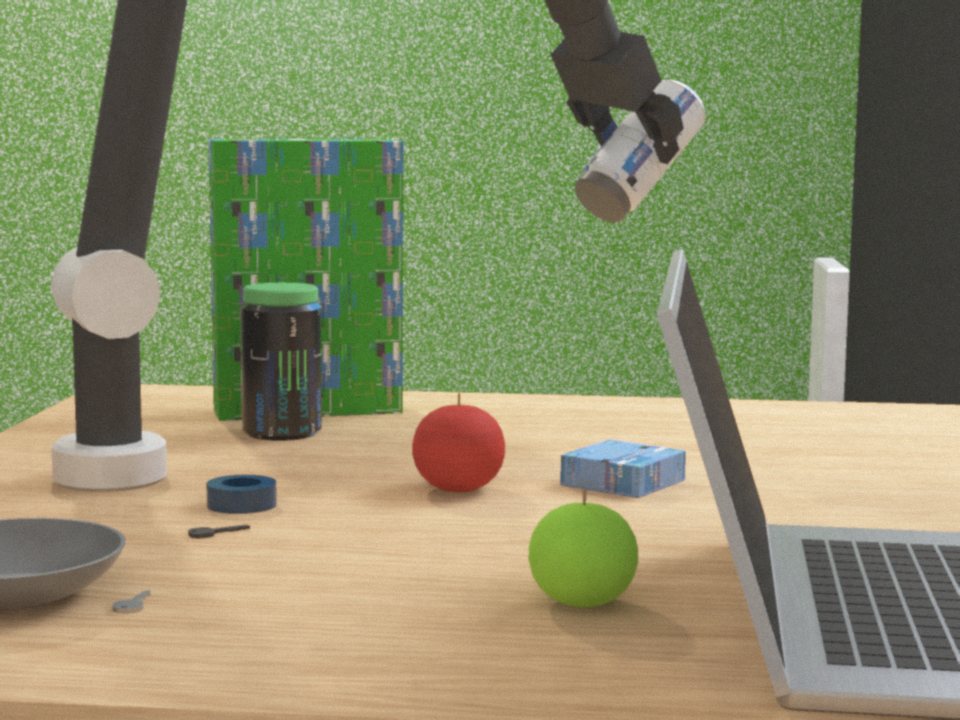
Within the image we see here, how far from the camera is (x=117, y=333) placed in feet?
4.323

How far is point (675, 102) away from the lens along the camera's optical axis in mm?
1553

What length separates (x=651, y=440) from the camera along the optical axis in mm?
1553

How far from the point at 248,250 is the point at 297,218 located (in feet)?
0.193

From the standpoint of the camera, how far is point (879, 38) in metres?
4.883

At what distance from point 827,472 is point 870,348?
369.8 cm

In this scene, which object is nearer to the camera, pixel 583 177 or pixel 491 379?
pixel 583 177

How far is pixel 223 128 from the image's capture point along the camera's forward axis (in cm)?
428.1

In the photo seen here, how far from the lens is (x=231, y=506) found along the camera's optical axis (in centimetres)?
126.2

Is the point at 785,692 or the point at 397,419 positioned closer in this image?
the point at 785,692

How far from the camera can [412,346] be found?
4.575m

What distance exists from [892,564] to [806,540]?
7.4 centimetres

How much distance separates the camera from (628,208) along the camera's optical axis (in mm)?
1530

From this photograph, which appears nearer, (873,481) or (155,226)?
(873,481)

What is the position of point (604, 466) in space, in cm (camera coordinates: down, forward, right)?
(8.9, 133.8, 10.4)

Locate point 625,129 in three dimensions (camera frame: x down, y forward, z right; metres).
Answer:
(-0.221, 1.544, 0.140)

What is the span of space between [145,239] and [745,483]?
0.570m

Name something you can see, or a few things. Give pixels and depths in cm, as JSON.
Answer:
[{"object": "jar", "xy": [633, 159], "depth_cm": 152.4}]
